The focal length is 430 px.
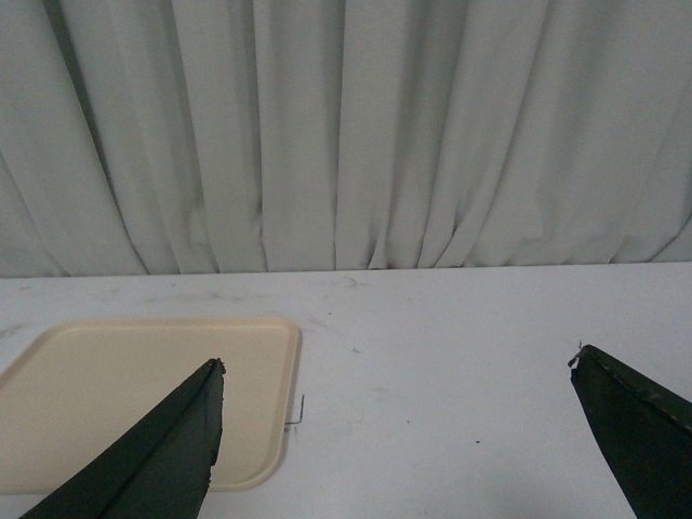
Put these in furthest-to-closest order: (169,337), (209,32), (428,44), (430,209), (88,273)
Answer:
(88,273) → (430,209) → (169,337) → (428,44) → (209,32)

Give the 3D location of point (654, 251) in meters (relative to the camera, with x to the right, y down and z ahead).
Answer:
(0.459, -0.020, 0.636)

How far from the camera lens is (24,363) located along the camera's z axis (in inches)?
18.71

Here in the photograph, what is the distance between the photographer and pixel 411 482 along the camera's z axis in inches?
13.96

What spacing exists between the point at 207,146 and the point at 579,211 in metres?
0.49

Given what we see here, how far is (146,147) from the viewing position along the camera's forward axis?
495 mm

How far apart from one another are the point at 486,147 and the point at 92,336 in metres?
0.52

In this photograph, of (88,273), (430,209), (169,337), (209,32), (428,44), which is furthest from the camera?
(88,273)

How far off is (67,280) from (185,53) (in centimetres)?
38.9

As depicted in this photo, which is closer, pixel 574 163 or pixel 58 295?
pixel 574 163

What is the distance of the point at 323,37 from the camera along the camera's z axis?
0.45 metres

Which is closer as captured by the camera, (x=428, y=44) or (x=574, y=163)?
(x=428, y=44)

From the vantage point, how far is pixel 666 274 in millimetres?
624

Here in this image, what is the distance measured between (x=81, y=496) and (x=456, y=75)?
49.7cm

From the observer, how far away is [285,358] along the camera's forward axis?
47.8cm

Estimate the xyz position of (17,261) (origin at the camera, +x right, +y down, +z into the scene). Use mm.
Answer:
(-472, -5, 612)

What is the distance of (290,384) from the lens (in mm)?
439

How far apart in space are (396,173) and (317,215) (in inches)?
4.61

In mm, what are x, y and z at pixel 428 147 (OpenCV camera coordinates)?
(101, -144, 529)

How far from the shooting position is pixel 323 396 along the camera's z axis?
1.424 ft

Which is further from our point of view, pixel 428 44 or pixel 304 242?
pixel 304 242

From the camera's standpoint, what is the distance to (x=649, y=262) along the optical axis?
649mm

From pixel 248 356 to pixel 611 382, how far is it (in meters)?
0.44
